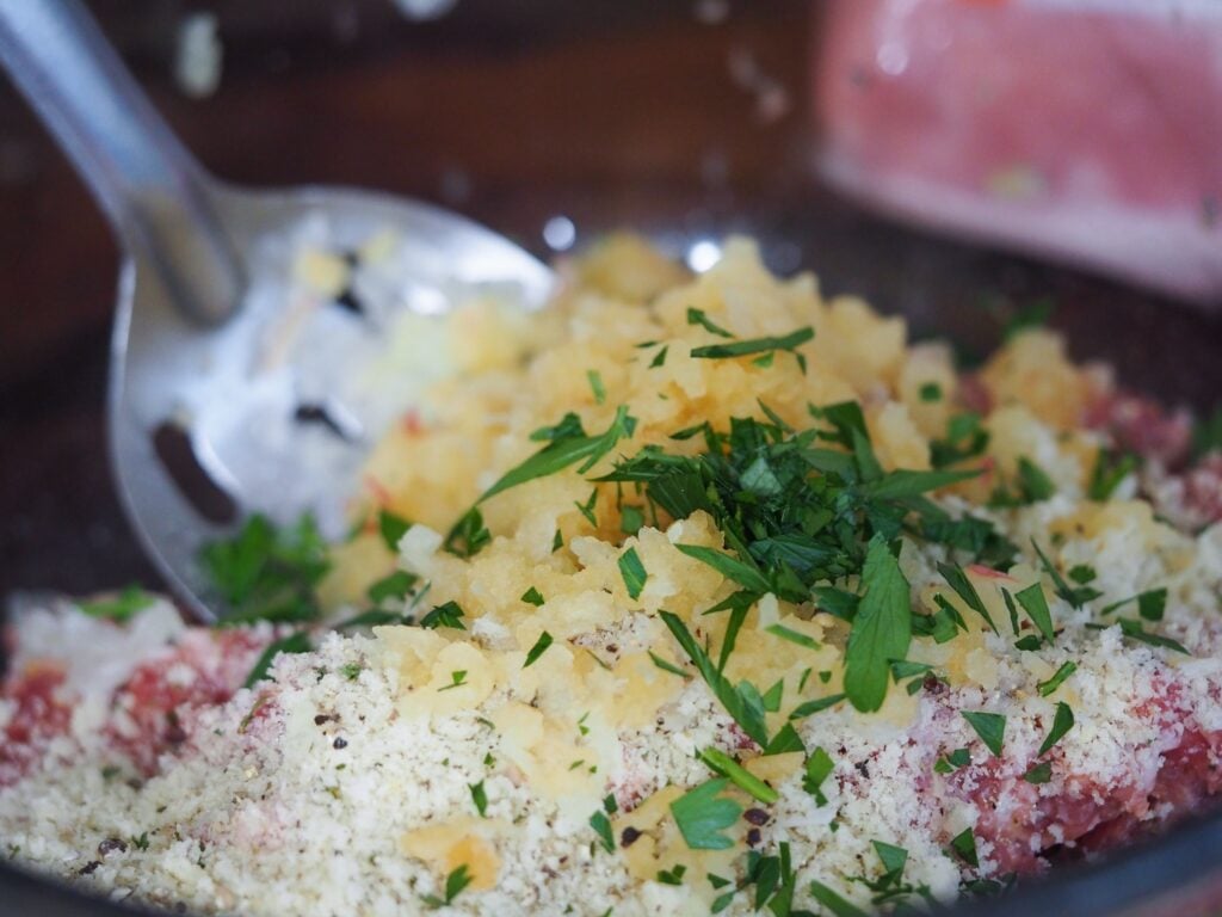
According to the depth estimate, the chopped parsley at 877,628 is 21 cm from the camera.
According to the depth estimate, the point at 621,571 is 22 cm from the camera.
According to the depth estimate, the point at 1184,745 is 22 cm from the camera.
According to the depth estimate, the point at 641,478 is 23 cm from the camera.
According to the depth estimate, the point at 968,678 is 22 cm from the camera.
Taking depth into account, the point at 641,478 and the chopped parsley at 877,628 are 4 cm apart.
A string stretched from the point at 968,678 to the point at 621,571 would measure 4 cm.
